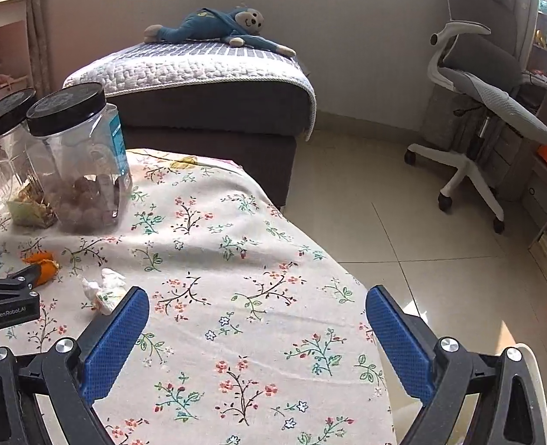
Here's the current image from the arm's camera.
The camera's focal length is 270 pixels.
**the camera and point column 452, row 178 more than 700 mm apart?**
yes

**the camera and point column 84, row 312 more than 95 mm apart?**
yes

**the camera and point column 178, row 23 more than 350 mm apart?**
yes

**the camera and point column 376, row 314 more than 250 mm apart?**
no

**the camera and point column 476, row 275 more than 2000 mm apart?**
no

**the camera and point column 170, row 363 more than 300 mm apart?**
no

